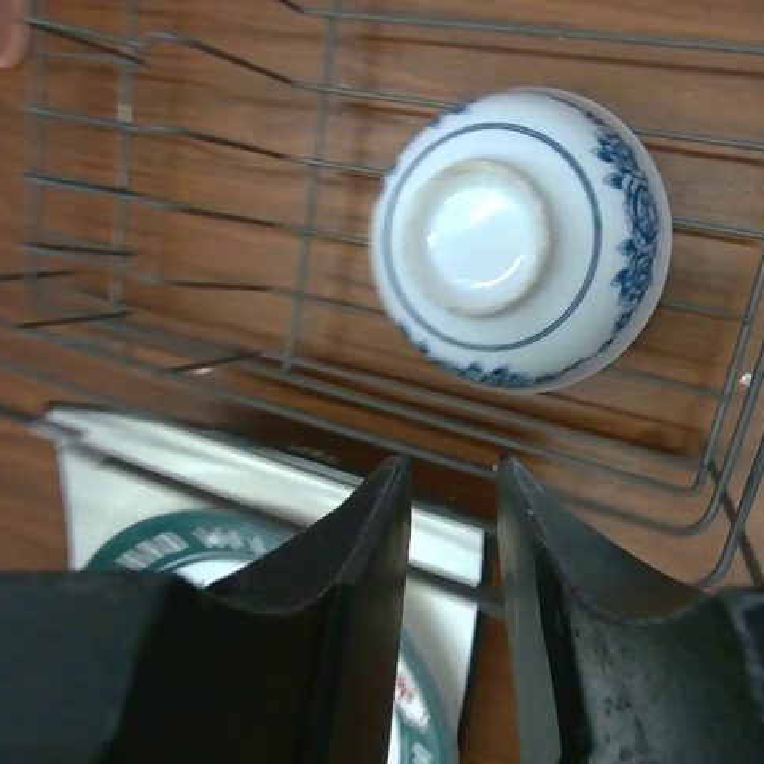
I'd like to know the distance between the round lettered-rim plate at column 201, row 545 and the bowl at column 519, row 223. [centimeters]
19.1 centimeters
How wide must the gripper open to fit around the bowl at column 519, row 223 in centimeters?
10.6 centimeters
